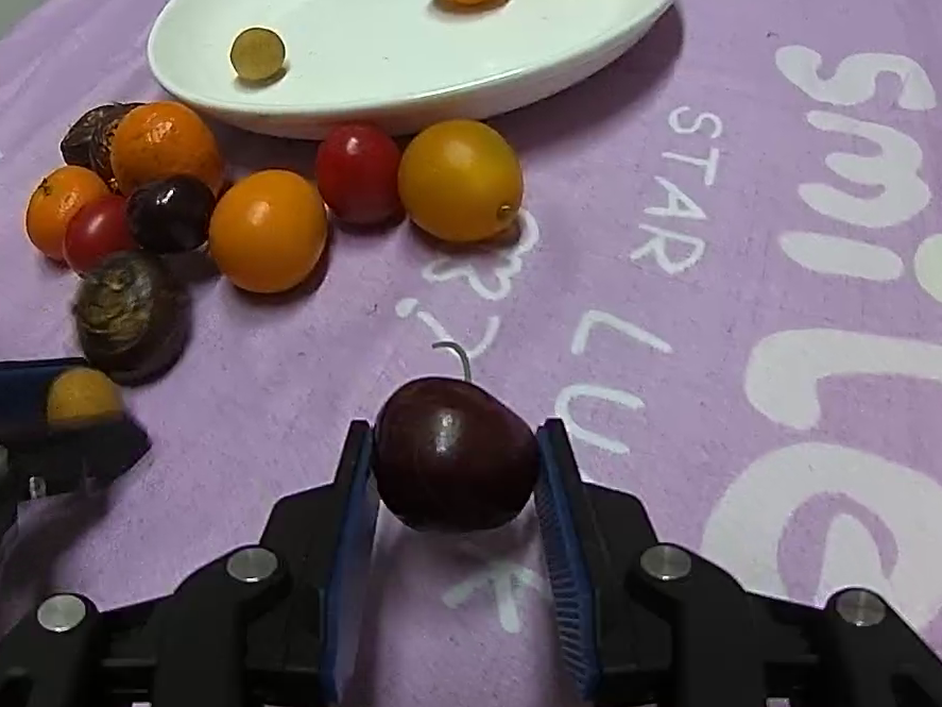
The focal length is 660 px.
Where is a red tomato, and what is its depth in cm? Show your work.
Pixel: (355, 158)
Endpoints: (357, 123), (359, 223)
Size in pixels = √((359 − 357)² + (223 − 123)²) = 100 px
Real size ≈ 3.1 cm
Depth = focal length × real size ÷ size in pixels = 660 × 3.1 ÷ 100 = 20.5 cm
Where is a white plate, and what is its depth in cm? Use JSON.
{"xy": [373, 49], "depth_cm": 27.8}
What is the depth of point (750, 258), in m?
0.178
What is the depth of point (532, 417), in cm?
15.7
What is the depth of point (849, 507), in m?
0.125
